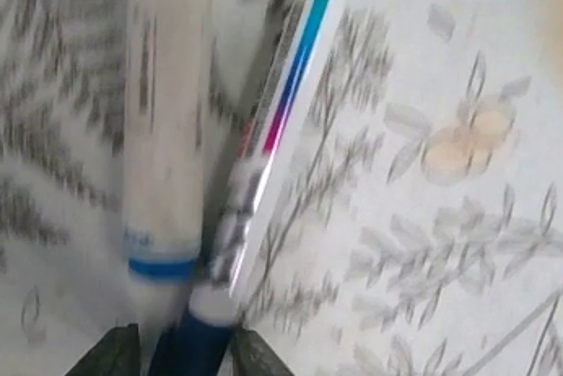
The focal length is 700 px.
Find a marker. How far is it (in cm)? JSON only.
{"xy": [153, 118], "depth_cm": 12.6}
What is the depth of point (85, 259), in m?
0.147
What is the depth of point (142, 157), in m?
0.129
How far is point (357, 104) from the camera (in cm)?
13.6
